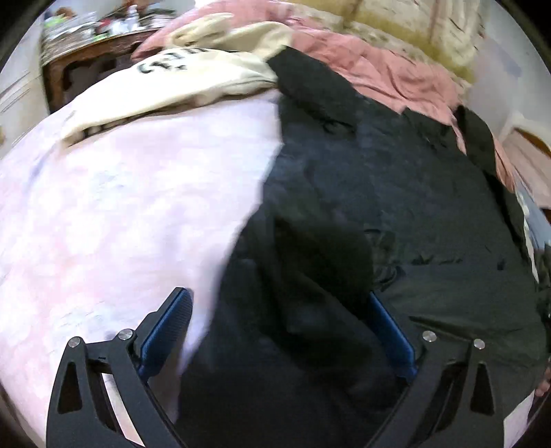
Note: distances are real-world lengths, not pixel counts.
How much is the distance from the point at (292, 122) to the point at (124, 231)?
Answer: My estimate is 214 millimetres.
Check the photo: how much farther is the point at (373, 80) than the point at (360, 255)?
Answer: Roughly 306 millimetres.
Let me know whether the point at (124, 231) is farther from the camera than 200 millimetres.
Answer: no
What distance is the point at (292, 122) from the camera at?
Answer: Around 232 millimetres.
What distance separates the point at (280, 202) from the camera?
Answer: Looks like 140 millimetres.
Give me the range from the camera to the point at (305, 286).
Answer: Roughly 98 millimetres from the viewpoint.
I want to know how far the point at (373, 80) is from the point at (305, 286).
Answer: 587 millimetres or so.
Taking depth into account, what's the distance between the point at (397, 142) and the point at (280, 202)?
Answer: 275 millimetres or so.
